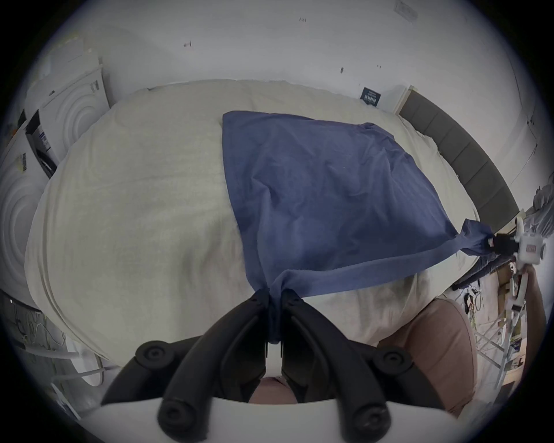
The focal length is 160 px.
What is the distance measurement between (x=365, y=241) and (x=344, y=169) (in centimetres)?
15.9

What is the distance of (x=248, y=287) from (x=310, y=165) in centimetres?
24.0

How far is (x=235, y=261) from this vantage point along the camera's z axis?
0.660 feet

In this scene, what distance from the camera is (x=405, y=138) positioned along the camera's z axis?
1.935 feet

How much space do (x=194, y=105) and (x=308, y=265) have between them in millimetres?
580

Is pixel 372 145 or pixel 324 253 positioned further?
pixel 372 145

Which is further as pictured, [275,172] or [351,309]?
[275,172]

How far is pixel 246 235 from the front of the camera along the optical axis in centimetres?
21.7

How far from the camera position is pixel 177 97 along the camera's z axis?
17.66 inches

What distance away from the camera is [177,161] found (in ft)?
0.877

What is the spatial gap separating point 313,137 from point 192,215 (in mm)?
315

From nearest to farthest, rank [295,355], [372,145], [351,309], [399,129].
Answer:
[295,355] → [351,309] → [372,145] → [399,129]

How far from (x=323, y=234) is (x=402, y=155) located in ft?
1.501

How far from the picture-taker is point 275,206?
24.1 centimetres

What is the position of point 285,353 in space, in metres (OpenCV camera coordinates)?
(0.005, 0.081, 0.080)

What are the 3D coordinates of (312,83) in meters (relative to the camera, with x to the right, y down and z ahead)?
(0.230, -0.912, 0.805)

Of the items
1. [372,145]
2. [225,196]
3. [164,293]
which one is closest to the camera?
[164,293]

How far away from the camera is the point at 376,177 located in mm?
325

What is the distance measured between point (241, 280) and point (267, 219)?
0.293ft

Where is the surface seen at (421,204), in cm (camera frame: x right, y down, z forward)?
(38.0, -4.6, 32.0)

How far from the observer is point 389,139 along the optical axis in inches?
17.50

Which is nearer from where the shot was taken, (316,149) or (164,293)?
(164,293)

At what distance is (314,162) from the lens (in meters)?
0.304
